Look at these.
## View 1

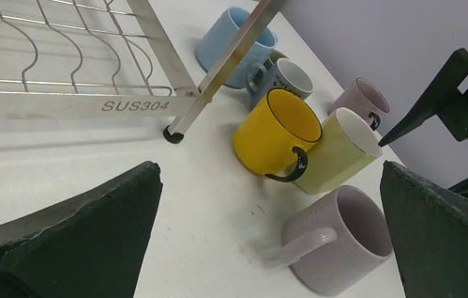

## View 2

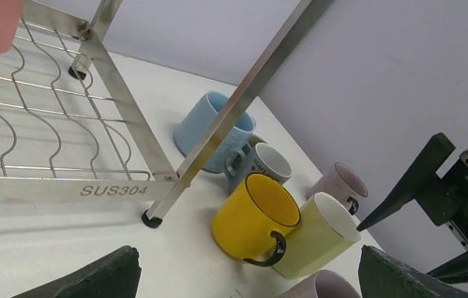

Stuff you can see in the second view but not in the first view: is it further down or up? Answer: up
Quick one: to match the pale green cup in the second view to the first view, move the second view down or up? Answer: up
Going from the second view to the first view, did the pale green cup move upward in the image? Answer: yes
